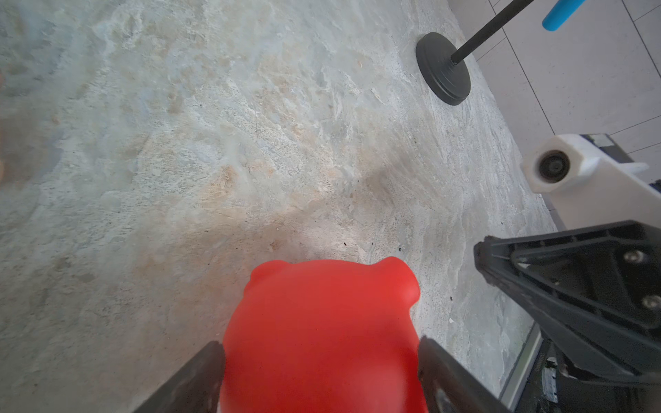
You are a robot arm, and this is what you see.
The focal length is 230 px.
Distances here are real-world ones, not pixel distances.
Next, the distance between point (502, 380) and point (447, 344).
9.9cm
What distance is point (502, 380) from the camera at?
26.3cm
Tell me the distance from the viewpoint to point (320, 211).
20.2cm
